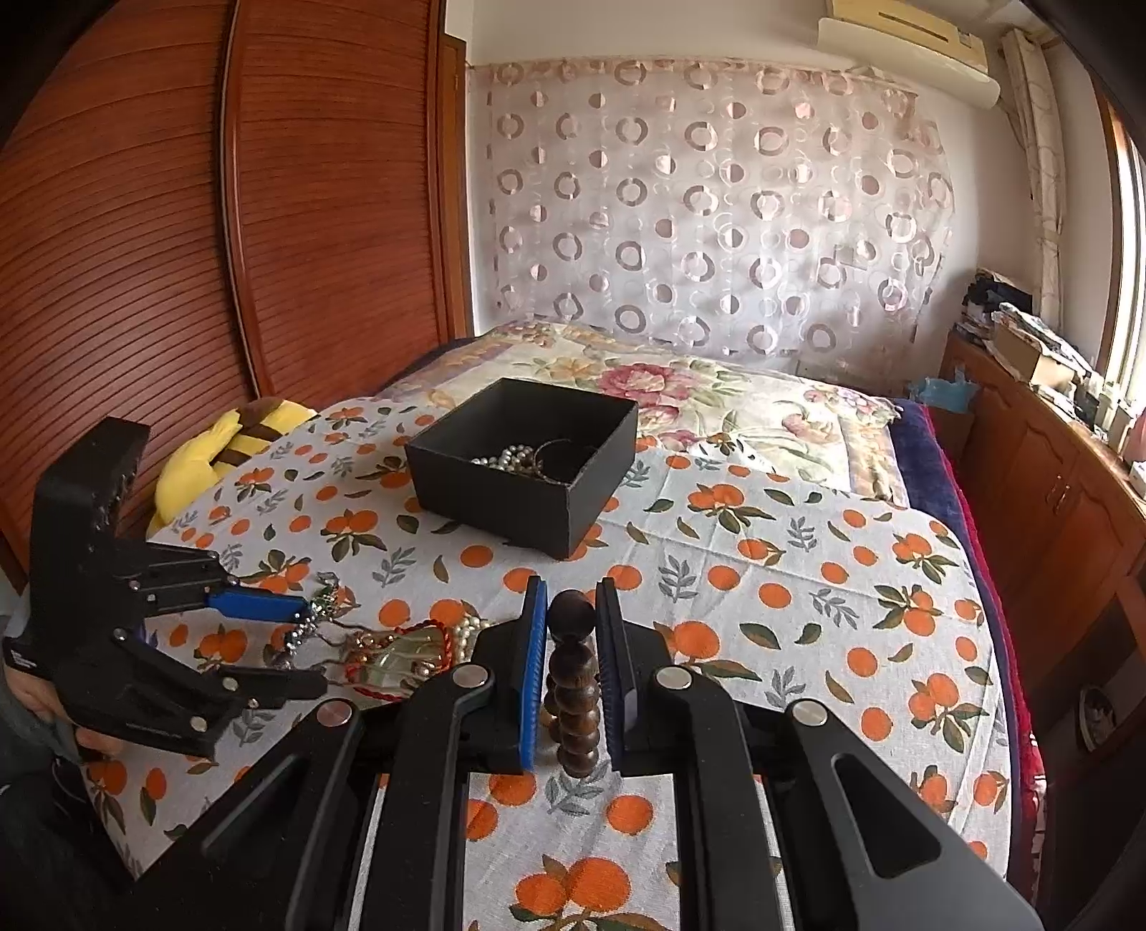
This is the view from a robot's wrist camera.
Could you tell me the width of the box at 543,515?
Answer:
roughly 14.4 centimetres
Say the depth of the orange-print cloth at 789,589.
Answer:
roughly 24.6 centimetres
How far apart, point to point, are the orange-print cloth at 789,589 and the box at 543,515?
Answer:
roughly 16.0 centimetres
